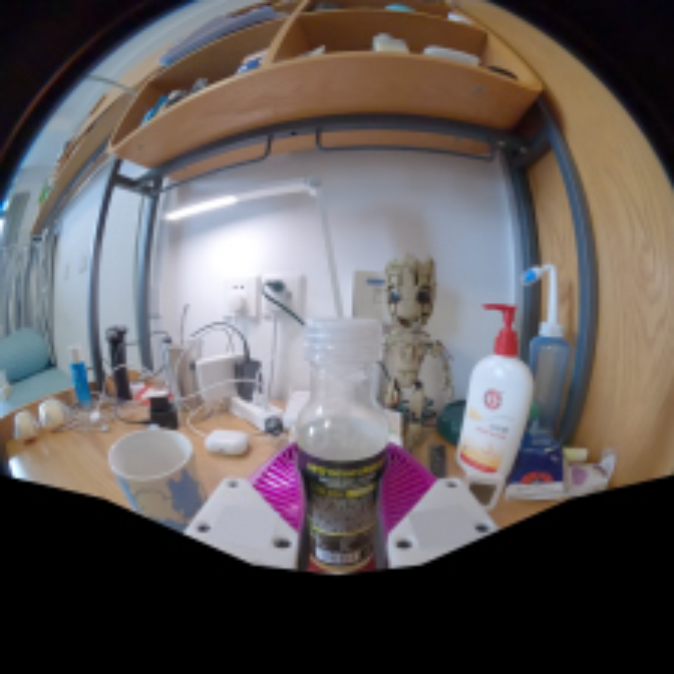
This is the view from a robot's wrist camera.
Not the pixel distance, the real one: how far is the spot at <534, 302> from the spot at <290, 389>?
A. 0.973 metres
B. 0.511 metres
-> B. 0.511 metres
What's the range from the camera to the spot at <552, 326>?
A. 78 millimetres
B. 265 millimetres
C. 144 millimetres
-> B. 265 millimetres
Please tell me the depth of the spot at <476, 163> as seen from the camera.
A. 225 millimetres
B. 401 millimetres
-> B. 401 millimetres
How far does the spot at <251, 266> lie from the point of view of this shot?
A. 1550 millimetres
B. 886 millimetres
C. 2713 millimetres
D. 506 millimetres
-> D. 506 millimetres
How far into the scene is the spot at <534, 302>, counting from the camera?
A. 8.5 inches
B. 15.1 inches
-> B. 15.1 inches
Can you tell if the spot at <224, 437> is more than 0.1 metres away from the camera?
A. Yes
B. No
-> A. Yes
